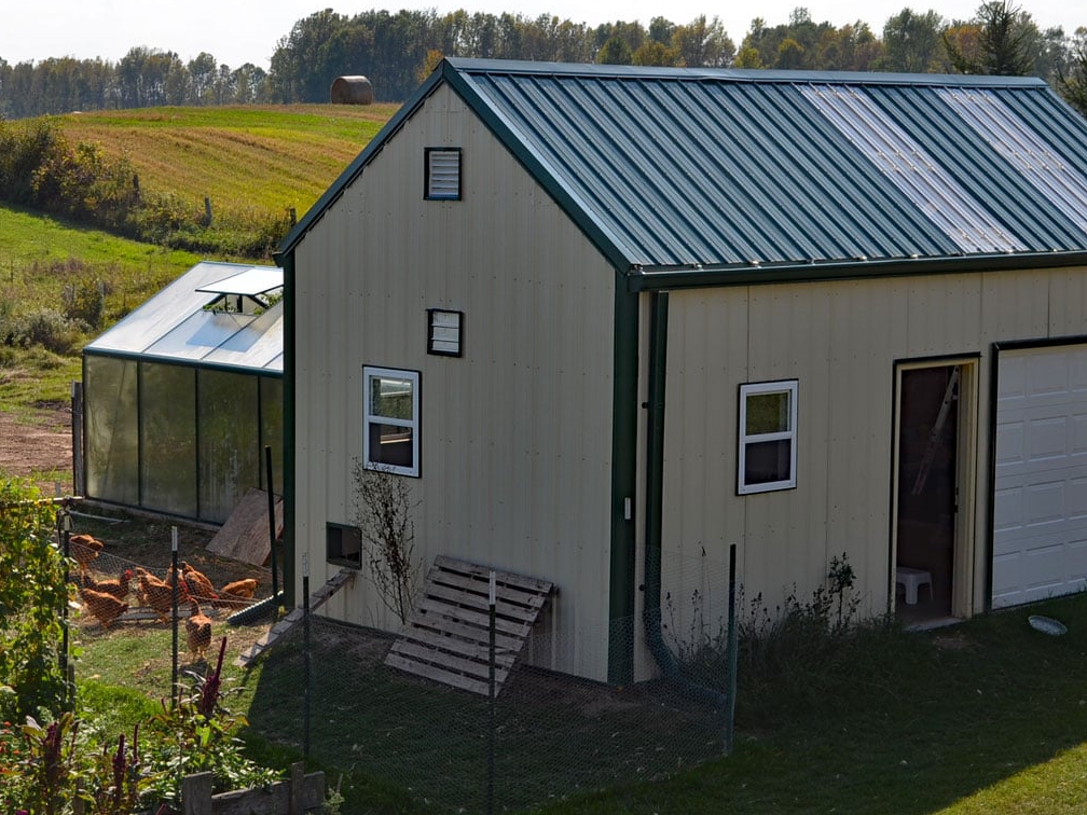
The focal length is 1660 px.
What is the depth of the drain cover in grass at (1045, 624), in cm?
1596.9
